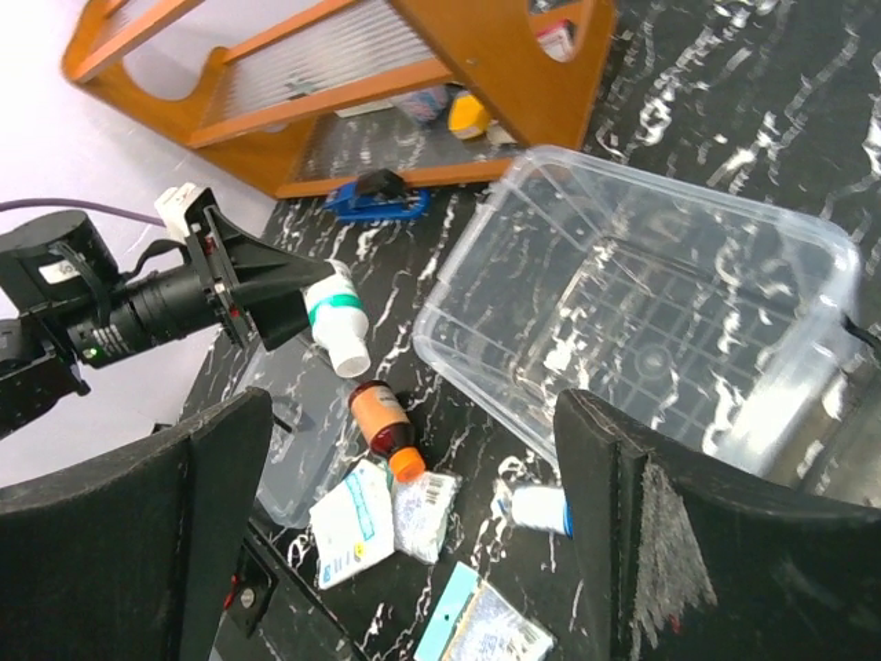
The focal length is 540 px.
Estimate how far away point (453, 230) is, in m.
0.566
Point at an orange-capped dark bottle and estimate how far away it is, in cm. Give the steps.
Pixel: (387, 427)
Endpoints: (364, 383), (413, 480)
Apparent size = sqrt((413 - 364)^2 + (480 - 383)^2) = 109 px
Physical size ≈ 10.4 cm
Distance = focal length * physical size / apparent size = 540 * 10.4 / 109 = 51.5 cm
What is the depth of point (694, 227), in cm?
31.7
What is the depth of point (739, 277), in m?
0.355
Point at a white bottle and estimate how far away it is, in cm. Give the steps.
Pixel: (337, 317)
Endpoints: (322, 280), (359, 375)
Apparent size = sqrt((359 - 322)^2 + (375 - 280)^2) = 102 px
Physical size ≈ 8.4 cm
Distance = focal length * physical size / apparent size = 540 * 8.4 / 102 = 44.5 cm
